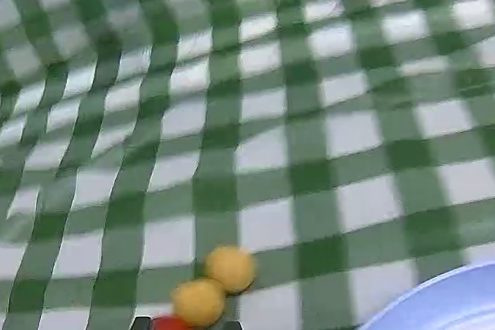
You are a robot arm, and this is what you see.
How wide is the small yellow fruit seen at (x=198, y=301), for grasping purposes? 2.7 cm
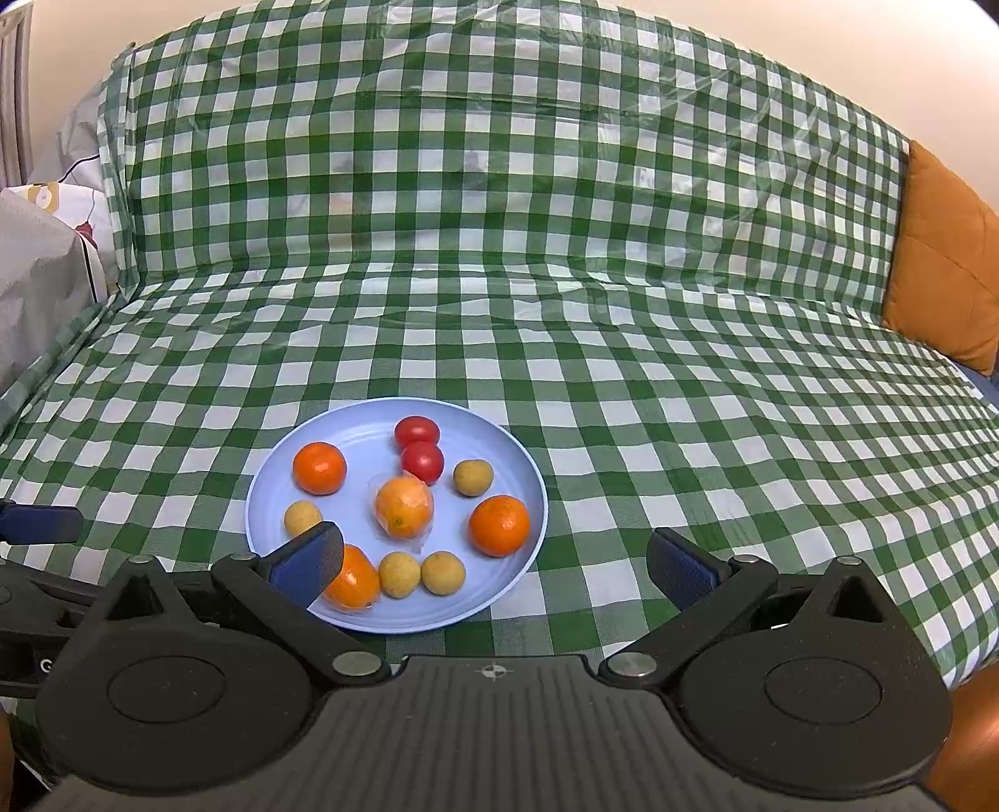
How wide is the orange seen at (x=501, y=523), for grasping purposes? 3.9 cm
